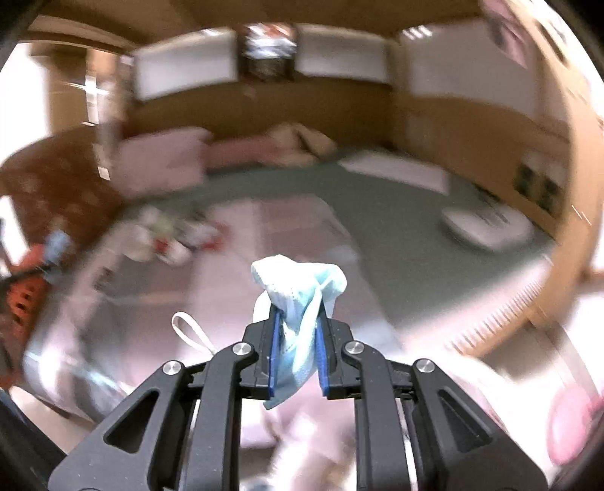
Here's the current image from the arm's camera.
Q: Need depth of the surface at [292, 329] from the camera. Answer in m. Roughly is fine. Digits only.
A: 0.11
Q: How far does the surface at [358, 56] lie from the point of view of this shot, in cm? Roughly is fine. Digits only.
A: 120
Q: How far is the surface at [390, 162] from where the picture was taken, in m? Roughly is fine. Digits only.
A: 1.16
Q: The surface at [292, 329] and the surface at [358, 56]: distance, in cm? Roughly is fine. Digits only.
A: 182
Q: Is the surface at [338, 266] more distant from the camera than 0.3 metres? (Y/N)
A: Y
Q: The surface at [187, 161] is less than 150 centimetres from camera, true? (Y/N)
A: Y
